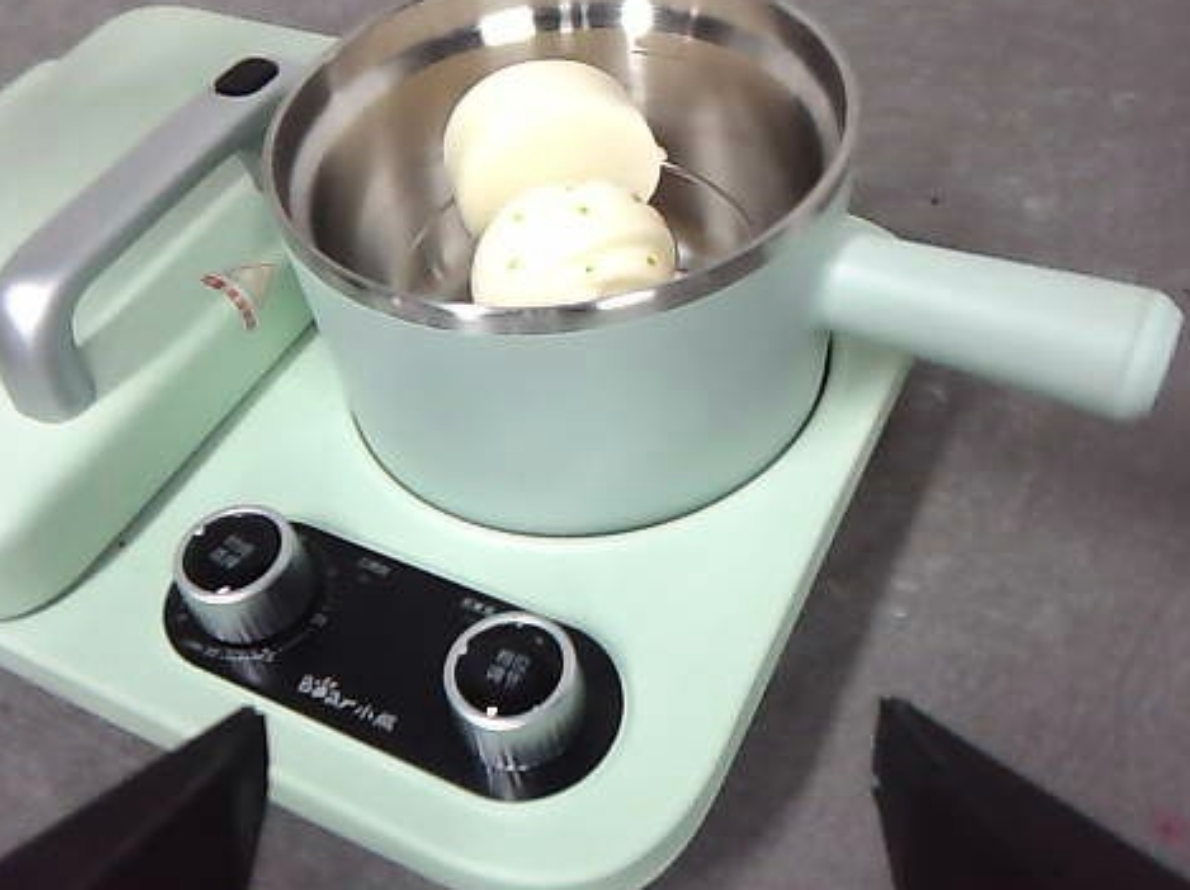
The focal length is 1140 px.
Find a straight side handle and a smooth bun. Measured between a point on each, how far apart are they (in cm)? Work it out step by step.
Straight side handle: at (1000, 318), depth ≈ 27.1 cm
Smooth bun: at (541, 125), depth ≈ 33.2 cm
Offset in the image plane ≈ 12.7 cm
Depth offset = 33.2 − 27.1 = 6.1 cm
Distance = √(offset in the image plane² + depth offset²) = √(12.7² + 6.1²) = 14.1 cm
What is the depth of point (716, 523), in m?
0.318
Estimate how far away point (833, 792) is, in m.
0.322
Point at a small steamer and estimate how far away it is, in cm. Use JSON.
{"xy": [595, 386], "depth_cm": 27.4}
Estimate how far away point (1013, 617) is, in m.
0.351
